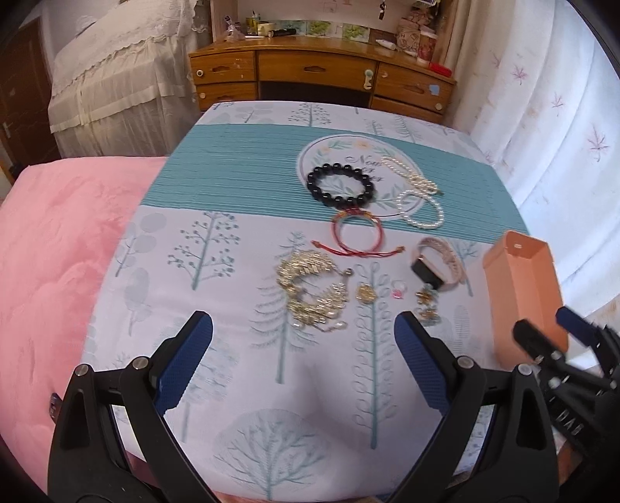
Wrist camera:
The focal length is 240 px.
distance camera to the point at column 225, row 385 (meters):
0.18
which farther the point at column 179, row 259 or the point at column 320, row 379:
point at column 179, row 259
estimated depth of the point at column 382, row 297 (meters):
0.23
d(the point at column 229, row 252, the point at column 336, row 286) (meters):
0.12
